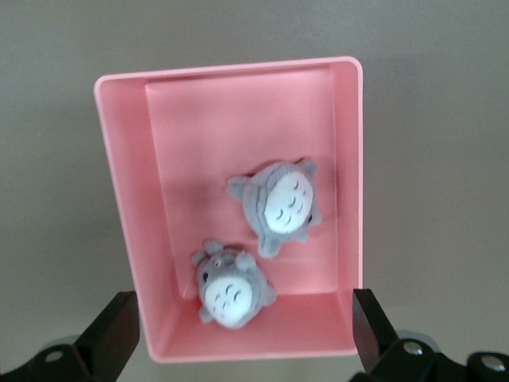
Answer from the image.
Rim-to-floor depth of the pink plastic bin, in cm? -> 9.5
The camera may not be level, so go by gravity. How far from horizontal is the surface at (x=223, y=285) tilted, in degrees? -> 30
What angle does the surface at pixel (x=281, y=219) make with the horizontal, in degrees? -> 12
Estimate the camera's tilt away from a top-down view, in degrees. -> 21
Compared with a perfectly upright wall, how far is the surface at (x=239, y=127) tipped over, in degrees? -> 89
